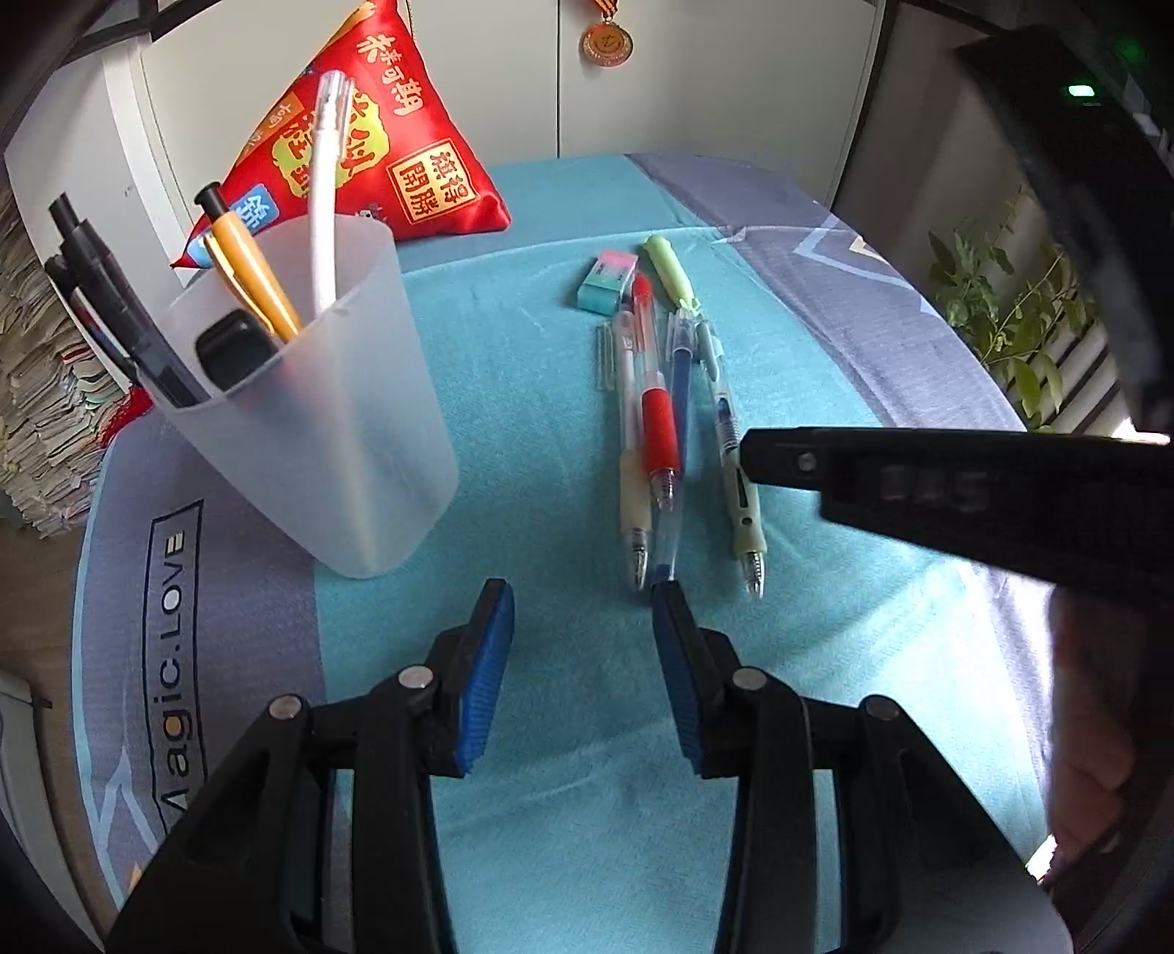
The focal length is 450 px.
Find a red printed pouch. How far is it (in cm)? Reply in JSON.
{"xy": [382, 147], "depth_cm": 17.6}
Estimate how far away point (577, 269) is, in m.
0.23
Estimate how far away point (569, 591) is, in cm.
13.9
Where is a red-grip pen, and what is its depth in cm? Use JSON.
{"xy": [659, 434], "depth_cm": 15.8}
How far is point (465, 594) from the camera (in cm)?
13.7
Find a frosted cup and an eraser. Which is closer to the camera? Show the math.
Frosted cup: at (316, 412), depth ≈ 7.9 cm
Eraser: at (607, 279), depth ≈ 21.0 cm
Depths: 7.9 < 21.0
Closer to the camera: frosted cup
